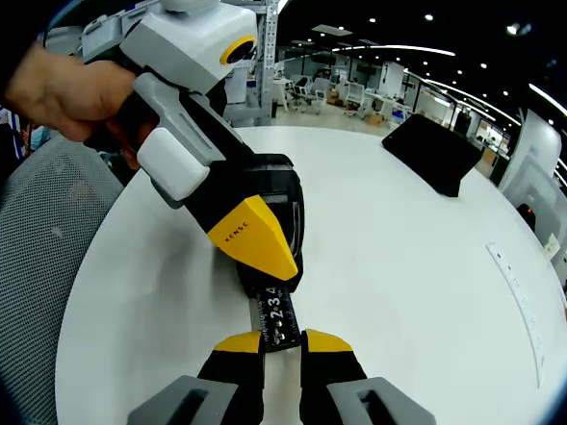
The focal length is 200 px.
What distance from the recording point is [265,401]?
86mm

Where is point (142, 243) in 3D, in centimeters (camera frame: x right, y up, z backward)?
(-14.9, -3.0, -17.8)

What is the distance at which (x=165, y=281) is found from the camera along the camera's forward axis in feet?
0.488

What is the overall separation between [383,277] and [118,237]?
0.289m

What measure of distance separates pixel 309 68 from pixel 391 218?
5.552m

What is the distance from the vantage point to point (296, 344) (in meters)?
0.102

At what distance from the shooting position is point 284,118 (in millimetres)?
3072

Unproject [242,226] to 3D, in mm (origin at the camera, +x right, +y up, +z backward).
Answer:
(-19, -6, -94)

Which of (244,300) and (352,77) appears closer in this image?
(244,300)

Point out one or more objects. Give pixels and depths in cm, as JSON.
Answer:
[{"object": "blade", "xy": [277, 316], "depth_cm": 11.2}, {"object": "case", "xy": [273, 204], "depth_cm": 11.3}]

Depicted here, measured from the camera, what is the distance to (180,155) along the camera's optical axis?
0.078 metres

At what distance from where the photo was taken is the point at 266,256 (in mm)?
101

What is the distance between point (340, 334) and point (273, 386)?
0.062 m

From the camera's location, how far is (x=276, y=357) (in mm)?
112

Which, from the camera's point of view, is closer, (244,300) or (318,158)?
(244,300)

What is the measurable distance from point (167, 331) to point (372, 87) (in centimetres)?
580.9

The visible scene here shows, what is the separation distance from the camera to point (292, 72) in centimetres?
436.0
